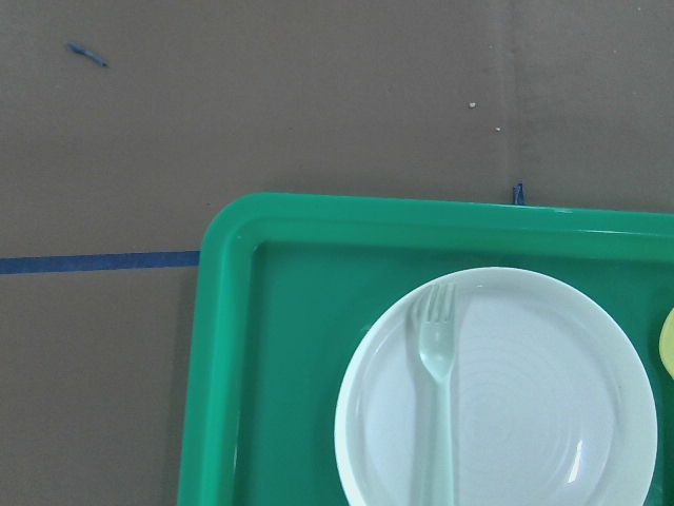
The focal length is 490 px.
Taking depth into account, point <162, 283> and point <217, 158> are 8.6 centimeters apart.
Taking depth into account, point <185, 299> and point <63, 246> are 8.4 centimeters apart.
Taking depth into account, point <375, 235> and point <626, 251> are 15.6 centimeters apart.
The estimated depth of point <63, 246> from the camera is 30.6 centimeters.
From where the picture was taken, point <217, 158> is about 31.3 centimeters away.
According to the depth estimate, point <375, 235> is 29.3 centimeters from the camera.
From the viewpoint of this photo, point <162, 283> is 30.5 centimeters away.
